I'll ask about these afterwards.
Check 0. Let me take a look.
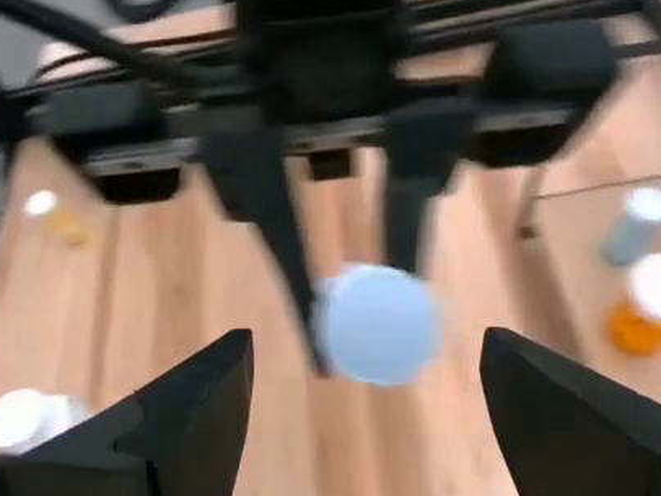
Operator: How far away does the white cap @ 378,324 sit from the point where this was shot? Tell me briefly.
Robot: The estimated depth of the white cap @ 378,324 from the camera is 114 mm.
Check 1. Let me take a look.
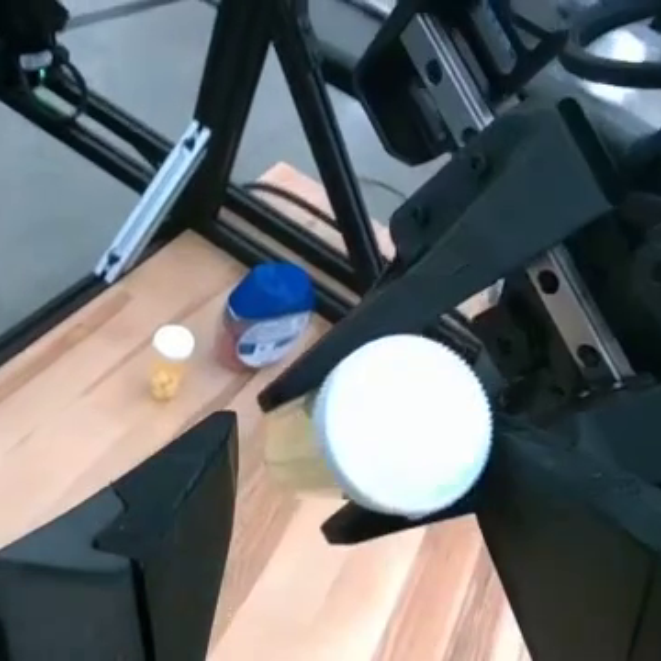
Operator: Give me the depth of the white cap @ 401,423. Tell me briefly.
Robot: From the viewpoint of this photo, the white cap @ 401,423 is 88 mm away.
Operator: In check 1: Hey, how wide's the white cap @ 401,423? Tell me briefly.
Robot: Measured across, the white cap @ 401,423 comes to 27 mm.
